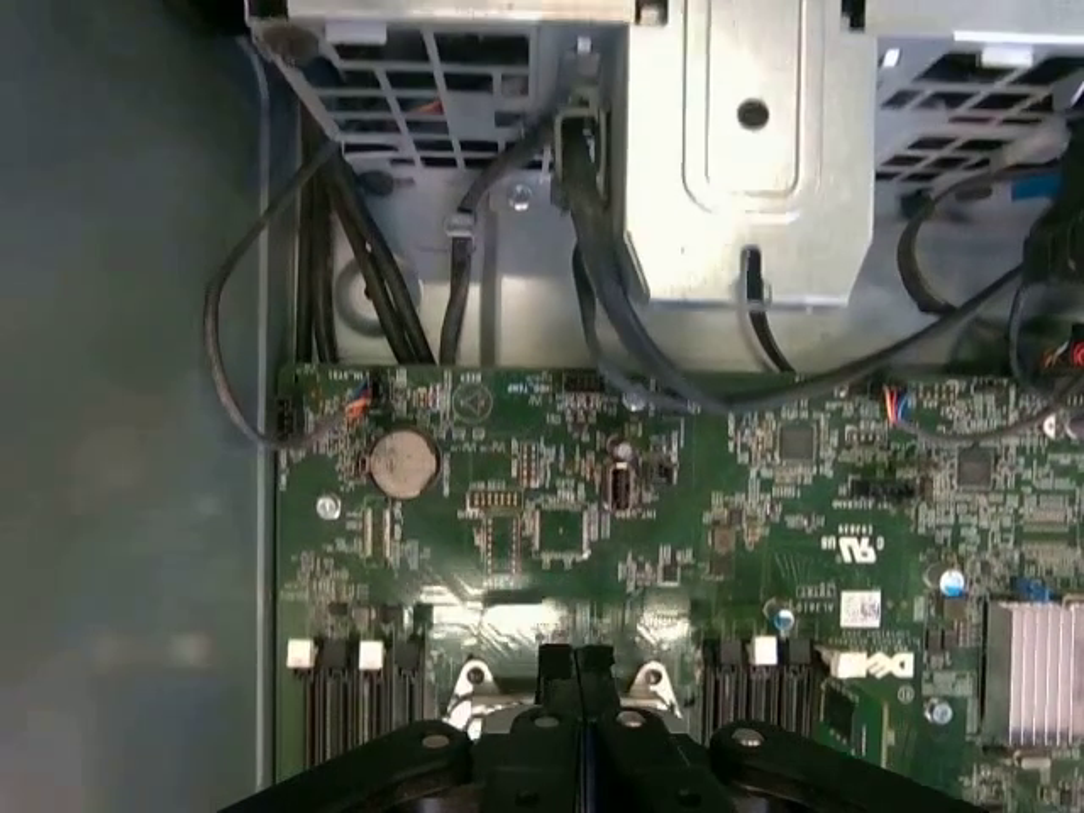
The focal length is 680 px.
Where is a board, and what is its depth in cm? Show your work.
Position in the image: (573, 517)
Edge pixels: (276, 567), (1067, 603)
Span in the image = √((1067 − 276)² + (603 − 567)²) = 792 px
Actual span ≈ 24.8 cm
Distance = focal length × actual span / span in the image = 680 × 24.8 / 792 = 21.3 cm
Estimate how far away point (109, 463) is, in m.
0.125
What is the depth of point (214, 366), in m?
0.165
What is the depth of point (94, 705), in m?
0.122
